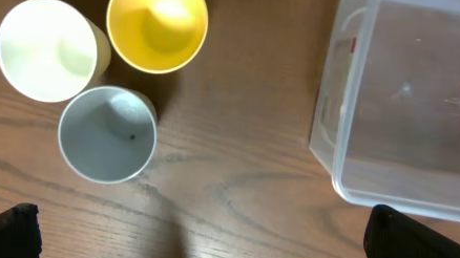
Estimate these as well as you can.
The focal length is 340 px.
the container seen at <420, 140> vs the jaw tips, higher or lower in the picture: Higher.
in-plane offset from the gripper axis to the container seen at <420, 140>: Right 8.9 in and down 4.5 in.
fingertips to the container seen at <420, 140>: 13.3 in.
